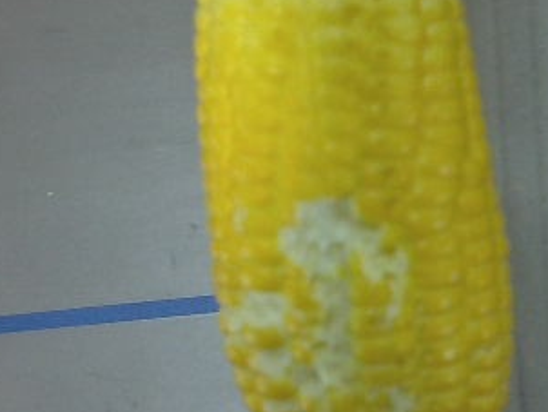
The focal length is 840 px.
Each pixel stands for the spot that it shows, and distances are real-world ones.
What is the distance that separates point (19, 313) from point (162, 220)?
0.096m

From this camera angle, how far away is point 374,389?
124mm

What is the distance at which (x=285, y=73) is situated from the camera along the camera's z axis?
0.382ft

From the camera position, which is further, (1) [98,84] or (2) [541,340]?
(1) [98,84]

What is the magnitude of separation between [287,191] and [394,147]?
1.6 centimetres

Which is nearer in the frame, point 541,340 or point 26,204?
point 541,340

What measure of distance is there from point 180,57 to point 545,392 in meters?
0.241

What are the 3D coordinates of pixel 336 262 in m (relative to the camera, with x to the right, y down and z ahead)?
(0.009, 0.008, 0.120)

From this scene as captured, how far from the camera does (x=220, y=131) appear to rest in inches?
4.85

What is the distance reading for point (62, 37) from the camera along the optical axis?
430mm

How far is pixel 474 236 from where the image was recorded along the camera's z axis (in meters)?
0.124

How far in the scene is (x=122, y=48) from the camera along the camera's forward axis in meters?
0.429

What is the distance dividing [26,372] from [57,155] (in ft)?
0.410

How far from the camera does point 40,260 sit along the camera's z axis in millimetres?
460

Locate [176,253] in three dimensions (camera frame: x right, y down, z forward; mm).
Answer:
(-52, 25, 453)

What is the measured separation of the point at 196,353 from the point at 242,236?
1.157ft

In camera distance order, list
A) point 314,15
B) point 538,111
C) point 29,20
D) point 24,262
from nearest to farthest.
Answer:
point 314,15, point 538,111, point 29,20, point 24,262

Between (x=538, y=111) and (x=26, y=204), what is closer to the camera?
(x=538, y=111)

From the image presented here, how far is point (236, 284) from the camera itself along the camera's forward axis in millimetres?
126

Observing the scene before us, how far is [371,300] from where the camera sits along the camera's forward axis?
0.121 meters

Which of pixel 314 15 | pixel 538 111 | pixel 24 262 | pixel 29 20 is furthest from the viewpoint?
pixel 24 262

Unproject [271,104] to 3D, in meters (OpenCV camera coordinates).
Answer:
(0.000, -0.014, 0.118)

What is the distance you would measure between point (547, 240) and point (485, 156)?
266 mm
